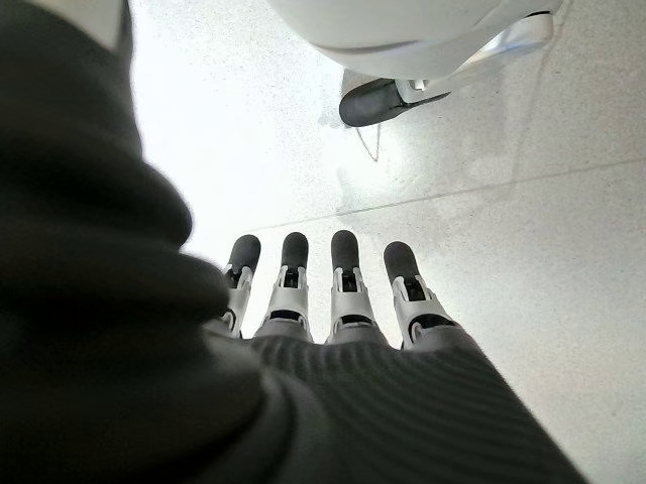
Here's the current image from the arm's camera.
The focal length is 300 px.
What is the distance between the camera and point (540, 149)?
464 mm
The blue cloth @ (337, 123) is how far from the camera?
no blue cloth in this image
